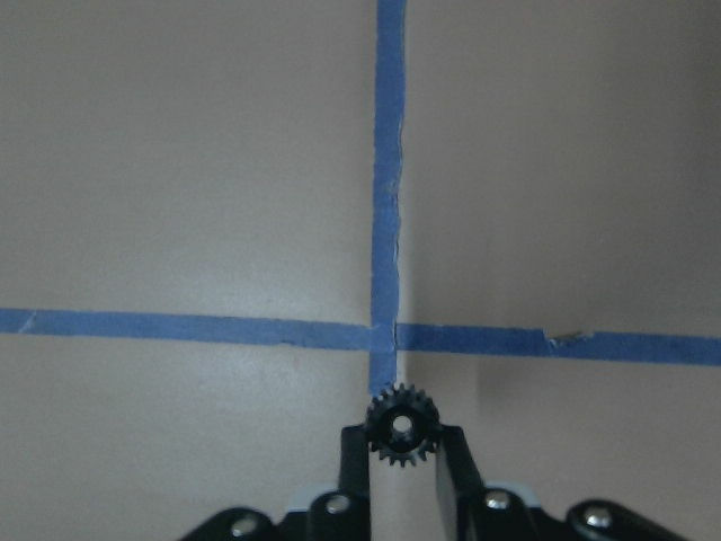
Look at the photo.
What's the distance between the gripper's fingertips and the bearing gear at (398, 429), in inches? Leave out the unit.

0.4

